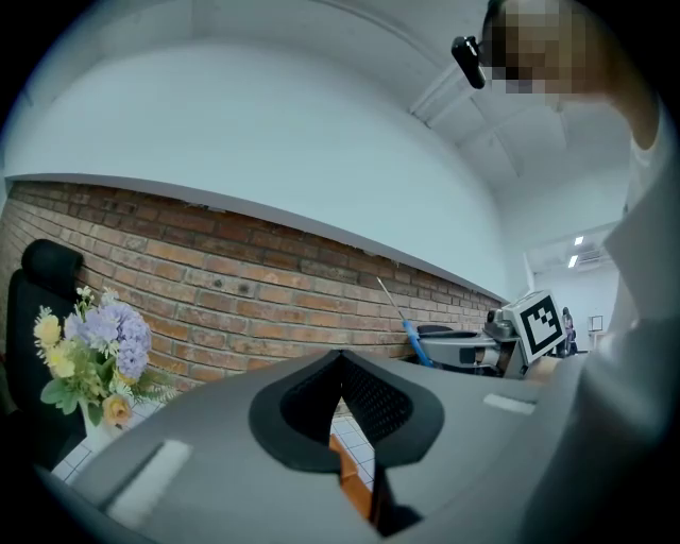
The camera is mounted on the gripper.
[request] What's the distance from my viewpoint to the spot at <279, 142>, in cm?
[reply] roughly 43.5 cm
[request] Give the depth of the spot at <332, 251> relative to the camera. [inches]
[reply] roughly 23.8 in
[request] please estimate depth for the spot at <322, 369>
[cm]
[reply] roughly 8.4 cm
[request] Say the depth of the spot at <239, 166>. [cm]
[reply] roughly 37.2 cm
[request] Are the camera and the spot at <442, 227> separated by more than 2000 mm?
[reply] no
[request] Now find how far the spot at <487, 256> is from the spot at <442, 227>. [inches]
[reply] roughly 29.2 in
